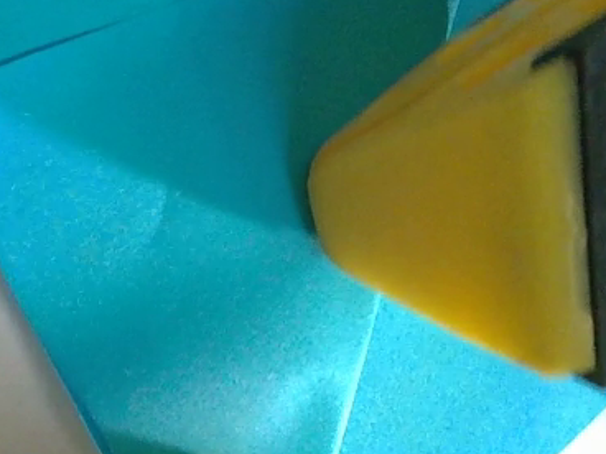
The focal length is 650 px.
Distance of point [335, 129] from the lens?
Roughly 96 mm from the viewpoint.

Distance of point [305, 231] from the lens?
Roughly 93 mm from the viewpoint.

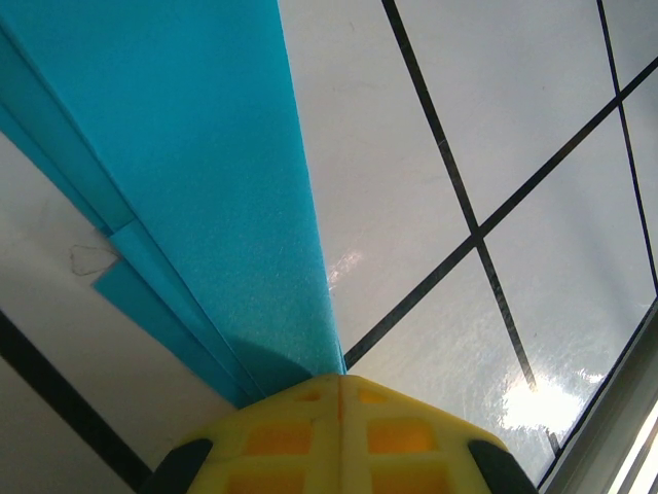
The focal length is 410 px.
Distance of point [363, 281] from the lens?
Roughly 97 mm from the viewpoint.

Distance of point [409, 177] from the lens?
Roughly 102 mm from the viewpoint.

